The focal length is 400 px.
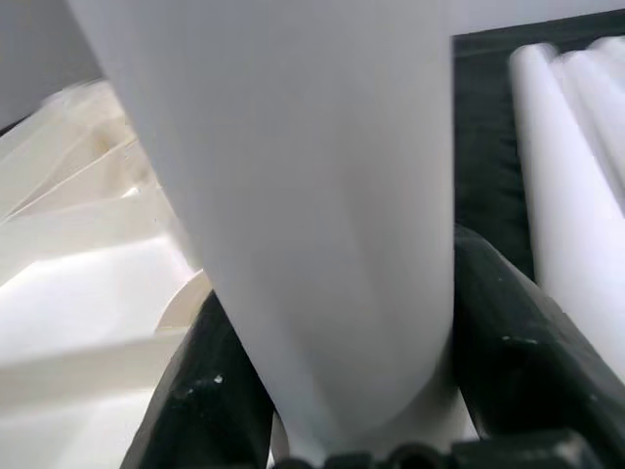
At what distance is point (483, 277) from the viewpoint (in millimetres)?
63

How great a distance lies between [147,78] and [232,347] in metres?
0.039

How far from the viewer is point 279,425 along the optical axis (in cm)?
6.6

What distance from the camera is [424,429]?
0.066 m

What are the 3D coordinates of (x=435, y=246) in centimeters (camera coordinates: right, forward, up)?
(1.7, 5.5, -0.2)

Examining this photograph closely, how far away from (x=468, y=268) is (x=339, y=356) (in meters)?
0.027

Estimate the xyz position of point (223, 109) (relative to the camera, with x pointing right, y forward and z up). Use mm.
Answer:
(-11, 50, 15)

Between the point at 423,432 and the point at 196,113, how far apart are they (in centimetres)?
6.1

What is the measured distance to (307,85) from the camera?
4.8cm

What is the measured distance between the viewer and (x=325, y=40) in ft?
0.150

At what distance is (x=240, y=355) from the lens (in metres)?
0.059

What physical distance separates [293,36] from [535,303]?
50mm

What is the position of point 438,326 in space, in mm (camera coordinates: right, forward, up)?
(19, 58, -14)

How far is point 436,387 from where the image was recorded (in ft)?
0.207

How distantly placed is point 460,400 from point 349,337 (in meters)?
0.031

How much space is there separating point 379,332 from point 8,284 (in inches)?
11.98

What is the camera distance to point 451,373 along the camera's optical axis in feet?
0.213

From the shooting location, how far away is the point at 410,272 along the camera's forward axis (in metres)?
0.054
